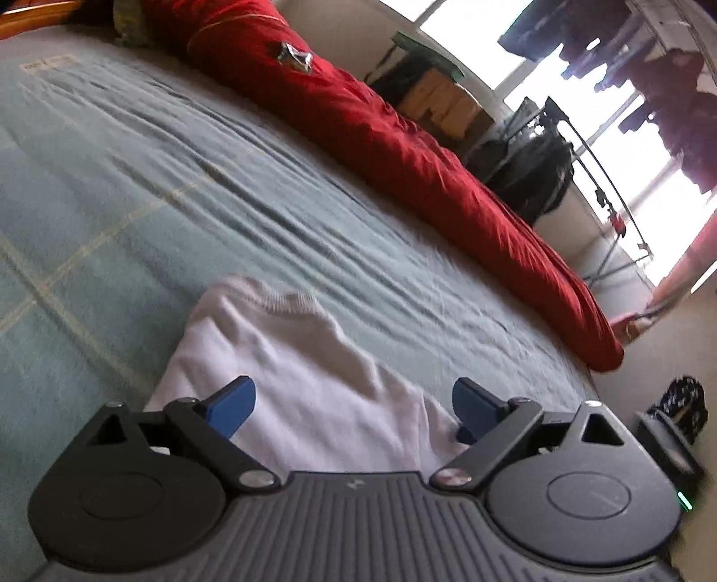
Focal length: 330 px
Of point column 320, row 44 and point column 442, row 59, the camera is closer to point column 442, row 59.
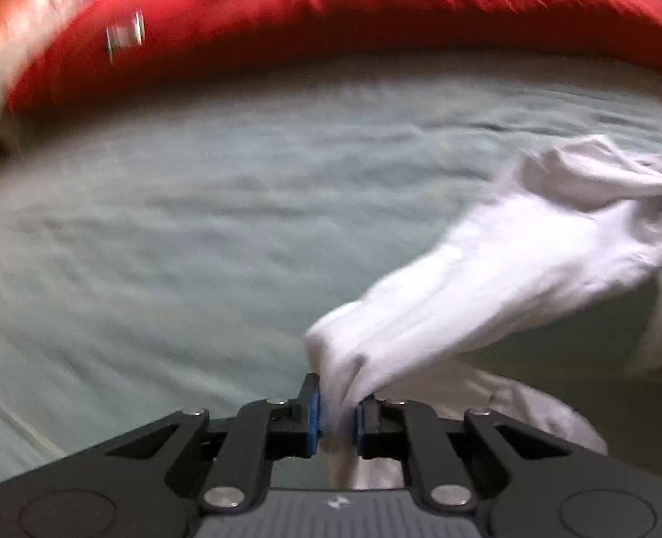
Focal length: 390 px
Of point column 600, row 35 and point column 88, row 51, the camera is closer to point column 600, row 35.
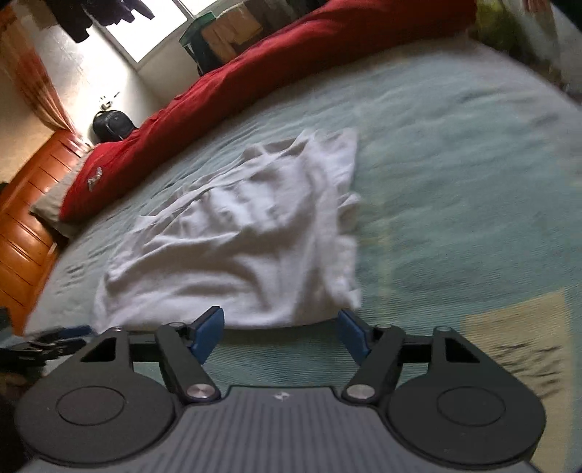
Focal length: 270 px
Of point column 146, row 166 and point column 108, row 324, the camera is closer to point column 108, row 324.
